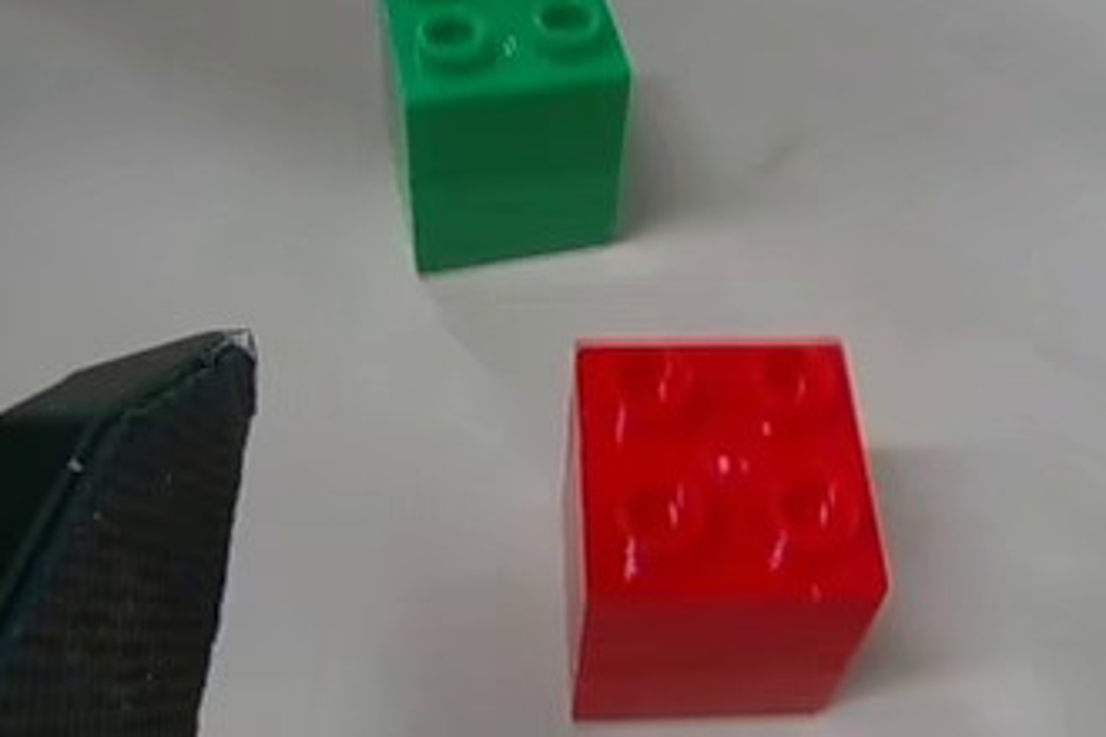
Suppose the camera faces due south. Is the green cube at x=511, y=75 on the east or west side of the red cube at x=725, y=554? east
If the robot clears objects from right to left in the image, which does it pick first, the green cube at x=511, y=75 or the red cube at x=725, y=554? the red cube
